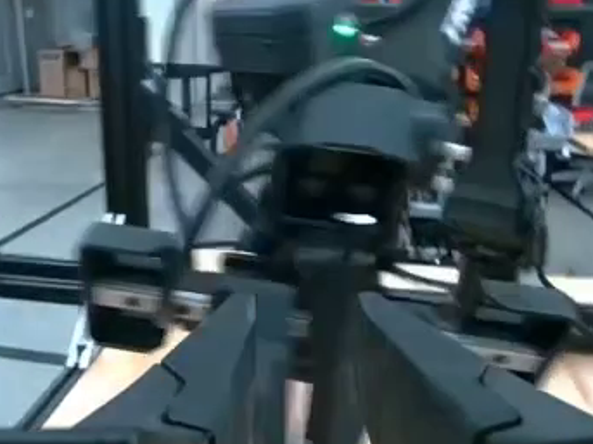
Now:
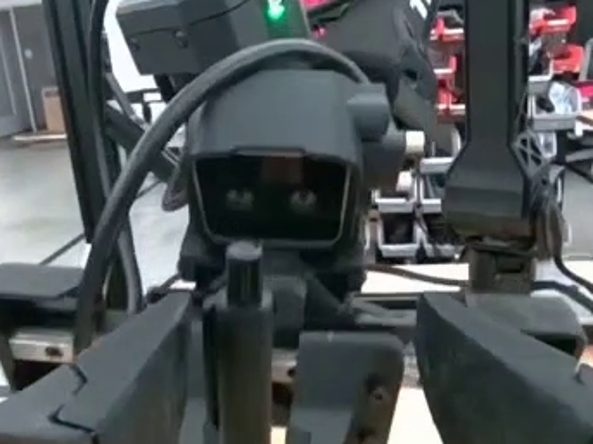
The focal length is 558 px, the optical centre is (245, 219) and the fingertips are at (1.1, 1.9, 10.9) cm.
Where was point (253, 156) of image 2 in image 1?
[336, 151]
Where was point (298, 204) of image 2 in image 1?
[358, 196]
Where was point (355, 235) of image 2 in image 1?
[395, 229]
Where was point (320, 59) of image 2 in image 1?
[389, 78]
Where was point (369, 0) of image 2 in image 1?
[412, 23]
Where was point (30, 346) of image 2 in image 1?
[111, 294]
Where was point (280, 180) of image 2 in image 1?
[347, 173]
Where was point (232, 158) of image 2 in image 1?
[317, 151]
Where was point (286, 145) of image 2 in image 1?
[362, 145]
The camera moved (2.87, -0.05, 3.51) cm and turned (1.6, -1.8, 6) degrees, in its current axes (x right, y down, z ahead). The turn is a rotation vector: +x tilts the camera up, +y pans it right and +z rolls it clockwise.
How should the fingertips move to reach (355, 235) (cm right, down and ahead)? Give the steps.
Match in image 1: (395, 229)
Lens distortion: small
Corrected for the turn = (395, 229) rotated by (-1.6, 1.8, -6) degrees = (415, 228)
Parallax in x = 415 - 355 = 60 px
Pixels from centre = 415 - 245 = 170 px
Depth = (focal length · move right - pixels from centre · move ahead) / parallax = (558 · 2.87 - 170 · 3.51) / 60 = (1601.46 - 596.7) / 60 = 1004.76 / 60 = 16.7 cm
Right of the camera = (x - centre x) · depth / focal length = (355 - 245) · 16.7 / 558 = 3.3 cm
Down from the camera = (y - centre y) · depth / focal length = (235 - 219) · 16.7 / 558 = 0.5 cm
From the fingertips = (right, down, depth) - fingertips = (3.3, 0.5, 16.7) - (1.1, 1.9, 10.9) = (2.2, -1.4, 5.8) cm
Between the fingers? no
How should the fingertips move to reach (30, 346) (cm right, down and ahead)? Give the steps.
Match in image 1: (111, 294)
Lens distortion: small
Corrected for the turn = (111, 294) rotated by (-1.6, 1.8, -6) degrees = (138, 322)
Parallax in x = 138 - 30 = 108 px
Pixels from centre = 138 - 245 = -107 px
Depth = (focal length · move right - pixels from centre · move ahead) / parallax = (558 · 2.87 - (-107) · 3.51) / 108 = (1601.46 - (-375.57)) / 108 = 1977.03 / 108 = 18.3 cm
Right of the camera = (x - centre x) · depth / focal length = (30 - 245) · 18.3 / 558 = -7.1 cm
Down from the camera = (y - centre y) · depth / focal length = (346 - 219) · 18.3 / 558 = 4.2 cm
From the fingertips = (right, down, depth) - fingertips = (-7.1, 4.2, 18.3) - (1.1, 1.9, 10.9) = (-8.2, 2.3, 7.4) cm
Between the fingers? no
